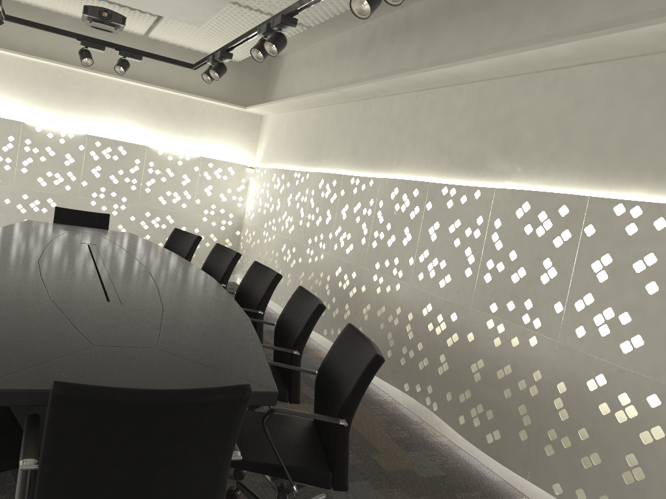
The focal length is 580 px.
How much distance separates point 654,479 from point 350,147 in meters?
3.26

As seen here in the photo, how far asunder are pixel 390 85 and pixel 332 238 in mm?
1335

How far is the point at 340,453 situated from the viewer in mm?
1782

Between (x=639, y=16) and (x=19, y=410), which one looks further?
(x=639, y=16)

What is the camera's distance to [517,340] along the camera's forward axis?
2855mm

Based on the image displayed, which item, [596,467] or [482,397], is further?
[482,397]

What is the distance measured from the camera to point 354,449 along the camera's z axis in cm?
286

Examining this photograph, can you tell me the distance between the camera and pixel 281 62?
6477 millimetres

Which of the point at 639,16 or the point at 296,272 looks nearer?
the point at 639,16

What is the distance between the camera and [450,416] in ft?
10.2

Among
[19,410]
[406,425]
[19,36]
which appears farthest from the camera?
[19,36]

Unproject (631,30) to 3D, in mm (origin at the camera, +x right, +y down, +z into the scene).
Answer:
(1123, -824, 2172)

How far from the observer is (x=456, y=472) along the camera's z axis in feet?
9.21

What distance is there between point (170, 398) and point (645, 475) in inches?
72.3

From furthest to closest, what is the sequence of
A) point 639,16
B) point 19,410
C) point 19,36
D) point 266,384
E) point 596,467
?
point 19,36 → point 639,16 → point 596,467 → point 19,410 → point 266,384

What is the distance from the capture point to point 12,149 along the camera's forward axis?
5.66 metres

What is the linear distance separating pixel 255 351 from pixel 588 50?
1.89 m

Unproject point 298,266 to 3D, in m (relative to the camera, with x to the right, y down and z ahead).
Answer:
(-0.31, 0.16, 5.20)

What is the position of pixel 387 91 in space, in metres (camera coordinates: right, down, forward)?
(0.39, -1.13, 4.12)

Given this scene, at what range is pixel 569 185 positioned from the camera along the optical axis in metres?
2.69

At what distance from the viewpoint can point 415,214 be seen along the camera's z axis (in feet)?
11.9

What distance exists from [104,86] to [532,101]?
4716 mm

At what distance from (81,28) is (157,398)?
5.79 meters
